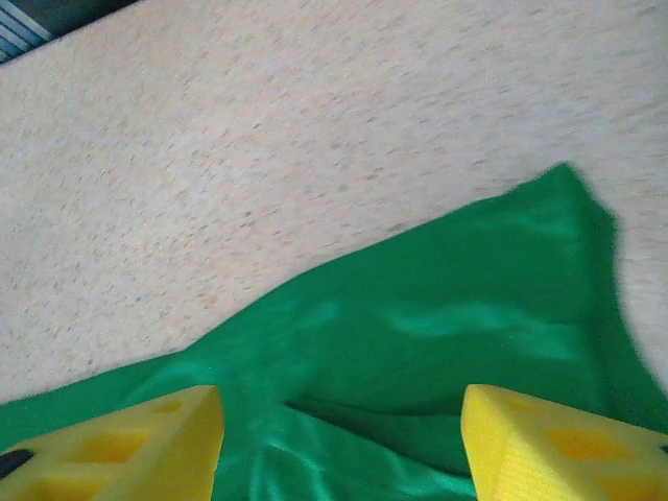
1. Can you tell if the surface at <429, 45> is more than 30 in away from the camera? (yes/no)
no
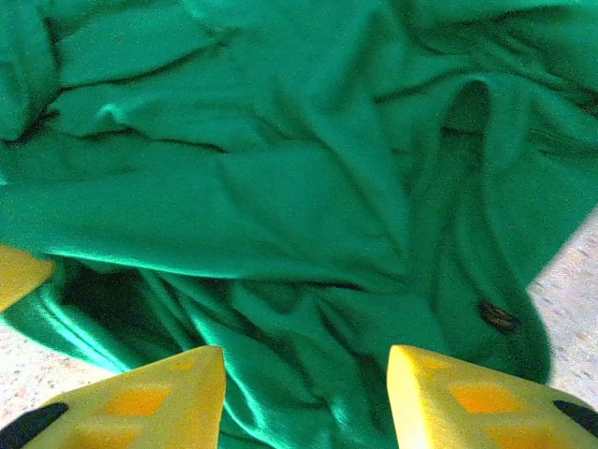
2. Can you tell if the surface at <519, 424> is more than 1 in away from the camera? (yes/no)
yes
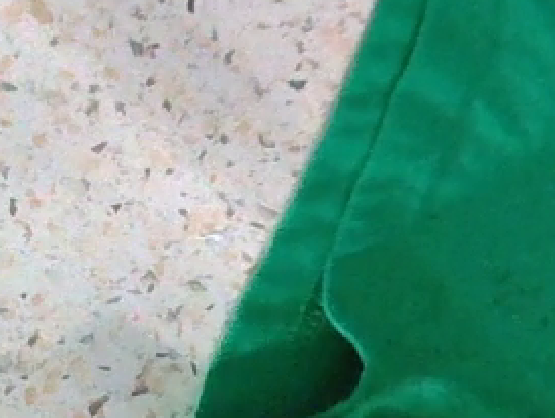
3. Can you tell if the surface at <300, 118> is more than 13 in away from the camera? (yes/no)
no
